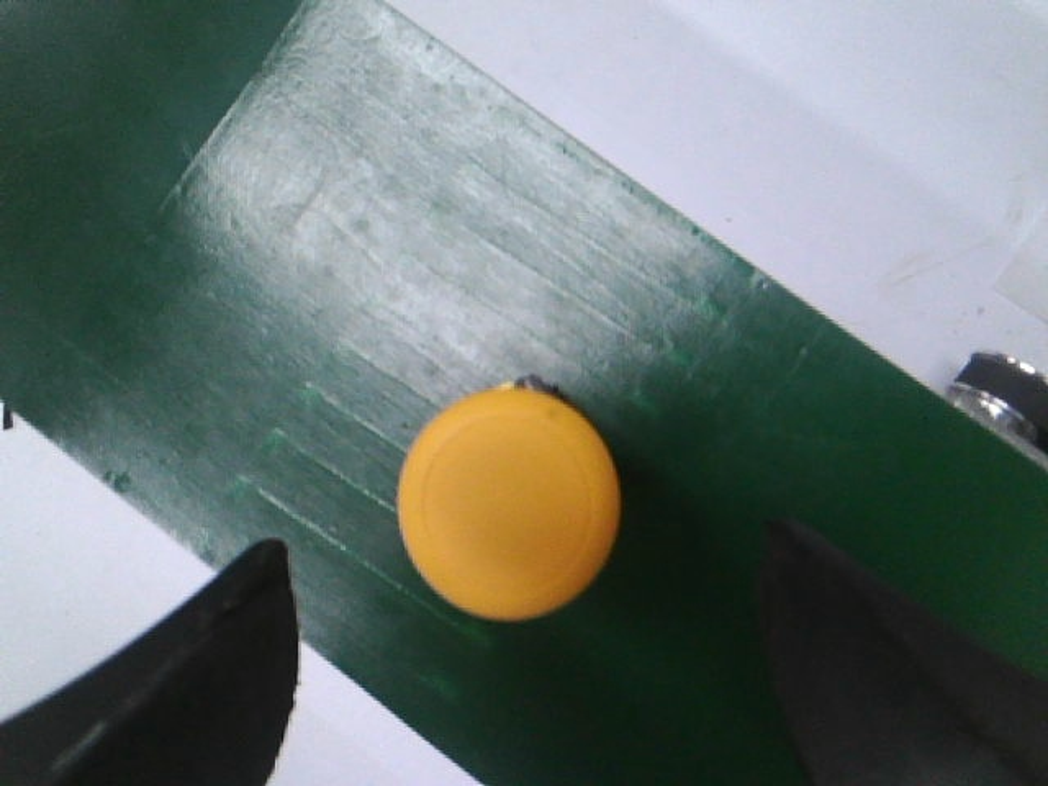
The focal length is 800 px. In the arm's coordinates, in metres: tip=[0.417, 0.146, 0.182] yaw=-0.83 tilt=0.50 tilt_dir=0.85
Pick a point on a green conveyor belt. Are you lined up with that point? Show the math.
Green conveyor belt: at (289, 230)
Going straight down, the gripper lands at: (543, 572)
Gap right in the picture: about -0.065 m
Gap up in the picture: about 0.082 m
Picture right, in the arm's axes = (cos(yaw), sin(yaw)) = (cos(-0.83), sin(-0.83)) = (0.675, -0.738)
Picture up, in the arm's axes = (-sin(yaw), cos(yaw)) = (0.738, 0.675)
Move = gap right * picture right + gap up * picture up = -0.065 * (0.675, -0.738) + 0.082 * (0.738, 0.675) = (0.017, 0.103) m
New position = tip + move = (0.417, 0.146) + (0.017, 0.103) = (0.434, 0.249) m
Length of the move = sqrt(0.017^2 + 0.103^2) = 0.104 m
Lined up (within 0.02 m)? 0.104 >= 0.02, so no
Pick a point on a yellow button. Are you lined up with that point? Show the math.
Yellow button: at (508, 498)
Going straight down, the gripper lands at: (543, 572)
Gap right in the picture: about -0.006 m
Gap up in the picture: about 0.014 m
Picture right, in the arm's axes = (cos(yaw), sin(yaw)) = (cos(-0.83), sin(-0.83)) = (0.675, -0.738)
Picture up, in the arm's axes = (-sin(yaw), cos(yaw)) = (0.738, 0.675)
Move = gap right * picture right + gap up * picture up = -0.006 * (0.675, -0.738) + 0.014 * (0.738, 0.675) = (0.006, 0.014) m
New position = tip + move = (0.417, 0.146) + (0.006, 0.014) = (0.423, 0.160) m
Length of the move = sqrt(0.006^2 + 0.014^2) = 0.015 m
Lined up (within 0.02 m)? 0.015 < 0.02, so yes
